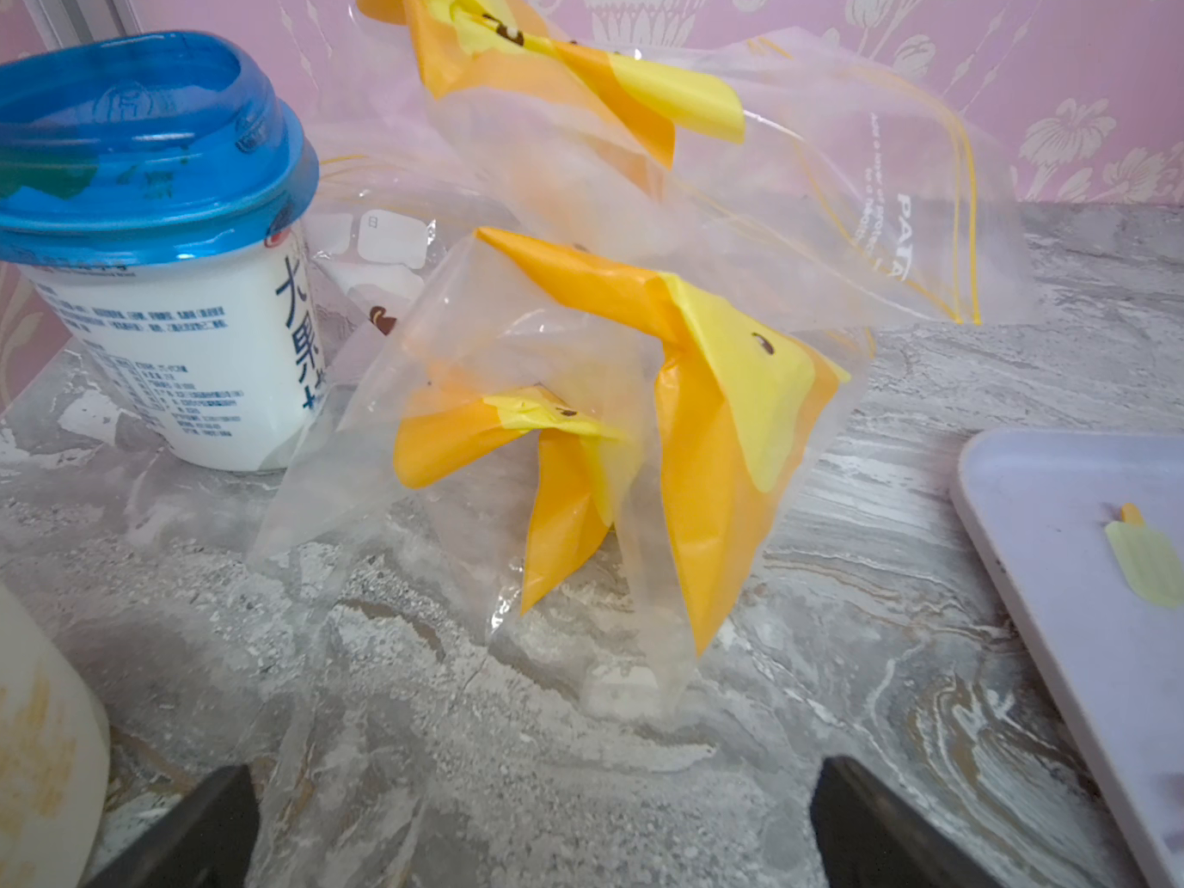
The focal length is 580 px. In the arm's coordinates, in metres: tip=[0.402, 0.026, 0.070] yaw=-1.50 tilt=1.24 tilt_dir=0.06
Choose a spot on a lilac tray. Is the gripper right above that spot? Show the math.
Lilac tray: at (1183, 731)
Spot straight below the gripper: (533, 872)
Gap right in the picture: about 0.173 m
Gap up in the picture: about 0.028 m
Picture right, in the arm's axes = (cos(yaw), sin(yaw)) = (cos(-1.50), sin(-1.50)) = (0.071, -0.997)
Picture up, in the arm's axes = (-sin(yaw), cos(yaw)) = (0.997, 0.071)
Move = gap right * picture right + gap up * picture up = 0.173 * (0.071, -0.997) + 0.028 * (0.997, 0.071) = (0.040, -0.170) m
Target = tip + move = (0.402, 0.026) + (0.040, -0.170) = (0.442, -0.144) m
Length of the move = sqrt(0.040^2 + (-0.170)^2) = 0.175 m
Lined up (within 0.02 m)? 0.175 >= 0.02, so no
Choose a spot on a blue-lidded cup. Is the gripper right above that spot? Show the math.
Blue-lidded cup: at (123, 165)
Spot straight below the gripper: (533, 872)
Gap right in the picture: about -0.100 m
Gap up in the picture: about 0.114 m
Picture right, in the arm's axes = (cos(yaw), sin(yaw)) = (cos(-1.50), sin(-1.50)) = (0.071, -0.997)
Picture up, in the arm's axes = (-sin(yaw), cos(yaw)) = (0.997, 0.071)
Move = gap right * picture right + gap up * picture up = -0.100 * (0.071, -0.997) + 0.114 * (0.997, 0.071) = (0.107, 0.108) m
Target = tip + move = (0.402, 0.026) + (0.107, 0.108) = (0.509, 0.134) m
Length of the move = sqrt(0.107^2 + 0.108^2) = 0.152 m
Lined up (within 0.02 m)? 0.152 >= 0.02, so no
